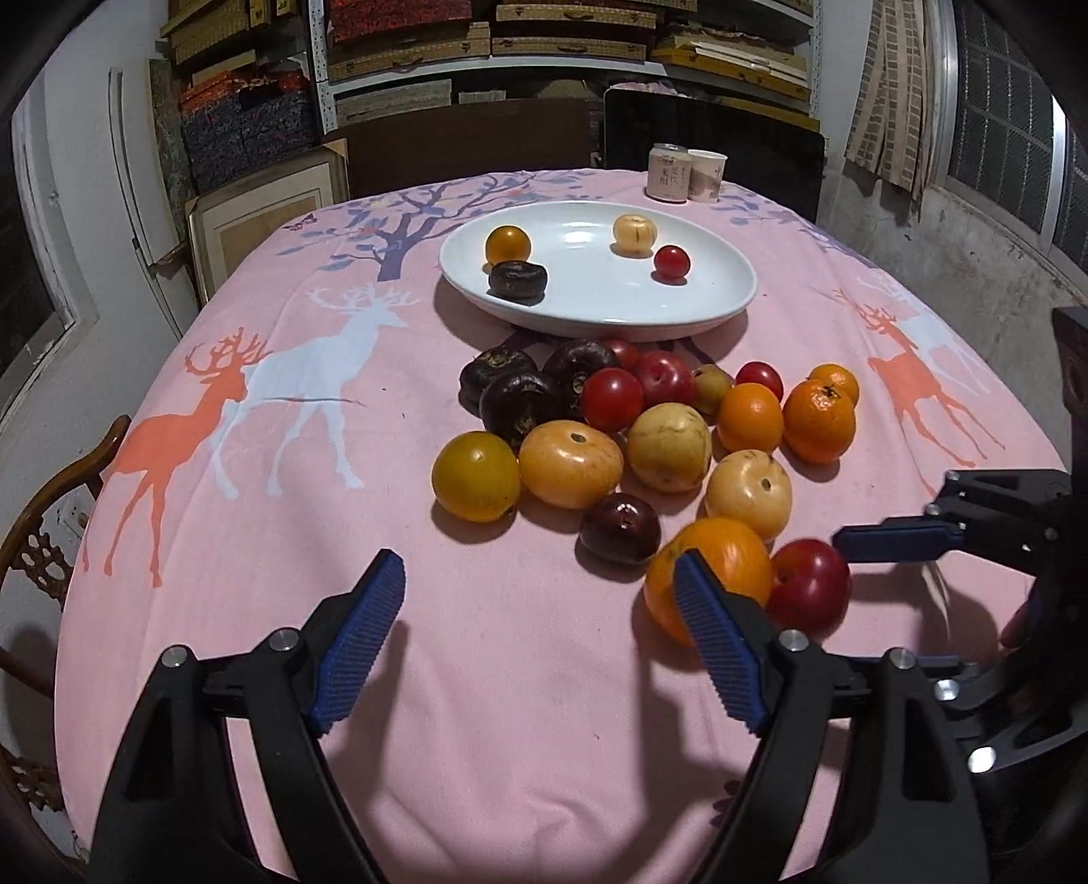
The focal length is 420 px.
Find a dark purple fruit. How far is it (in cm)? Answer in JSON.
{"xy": [621, 529], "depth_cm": 15.1}
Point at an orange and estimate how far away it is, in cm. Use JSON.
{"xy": [821, 425], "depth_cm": 17.7}
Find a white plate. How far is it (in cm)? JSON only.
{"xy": [602, 293], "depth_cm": 30.4}
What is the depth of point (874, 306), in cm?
33.5
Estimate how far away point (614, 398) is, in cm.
18.1
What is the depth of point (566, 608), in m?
0.153
